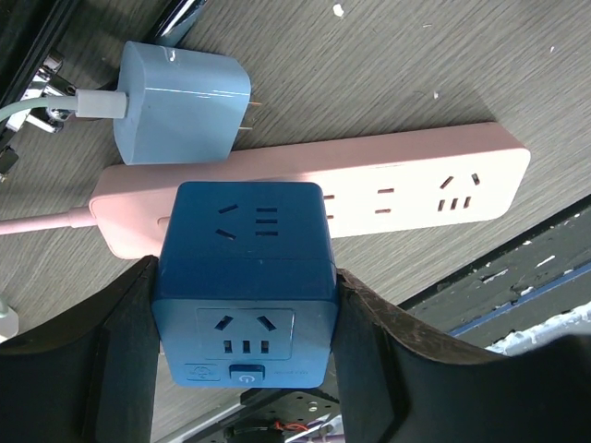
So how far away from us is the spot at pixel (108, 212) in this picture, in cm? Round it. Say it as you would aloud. Eighteen centimetres
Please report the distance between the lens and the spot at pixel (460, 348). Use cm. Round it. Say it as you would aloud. Seven centimetres
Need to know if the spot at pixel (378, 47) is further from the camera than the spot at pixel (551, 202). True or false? False
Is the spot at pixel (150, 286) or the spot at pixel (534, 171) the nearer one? The spot at pixel (150, 286)
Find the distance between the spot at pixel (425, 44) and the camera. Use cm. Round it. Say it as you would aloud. Seventeen centimetres
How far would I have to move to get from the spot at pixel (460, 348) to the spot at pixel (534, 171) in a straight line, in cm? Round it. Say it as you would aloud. Nineteen centimetres
